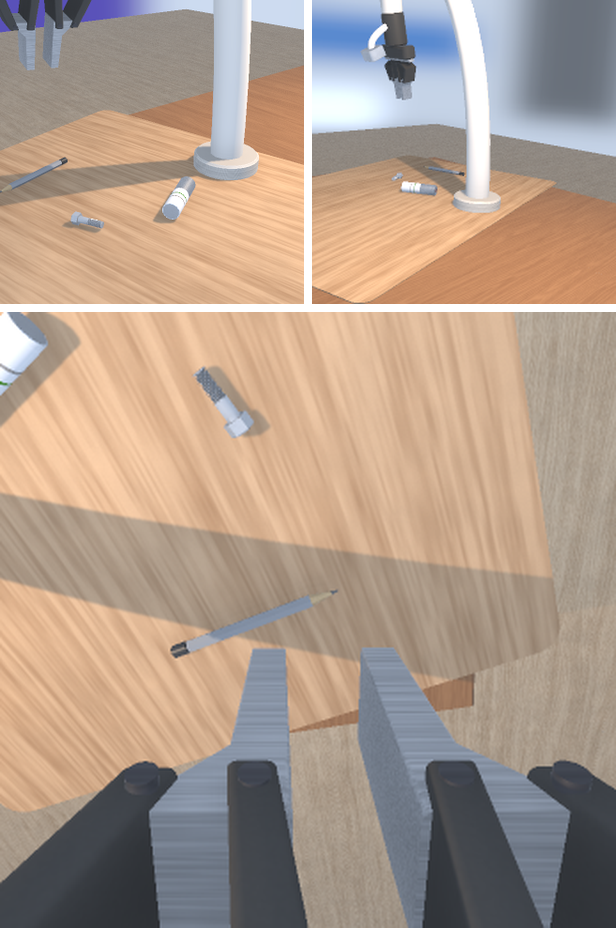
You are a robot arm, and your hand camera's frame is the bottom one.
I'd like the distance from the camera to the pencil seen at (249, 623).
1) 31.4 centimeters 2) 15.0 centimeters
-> 1) 31.4 centimeters
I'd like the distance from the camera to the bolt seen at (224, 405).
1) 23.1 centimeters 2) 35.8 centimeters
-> 1) 23.1 centimeters
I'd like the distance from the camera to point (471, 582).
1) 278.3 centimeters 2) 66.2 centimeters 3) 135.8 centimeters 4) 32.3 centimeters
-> 4) 32.3 centimeters
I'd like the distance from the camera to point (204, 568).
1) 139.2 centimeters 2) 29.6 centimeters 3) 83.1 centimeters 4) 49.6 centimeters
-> 2) 29.6 centimeters
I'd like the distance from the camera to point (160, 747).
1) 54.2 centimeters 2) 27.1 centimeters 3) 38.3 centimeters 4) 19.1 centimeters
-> 3) 38.3 centimeters
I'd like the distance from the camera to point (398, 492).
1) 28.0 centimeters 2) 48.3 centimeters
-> 1) 28.0 centimeters
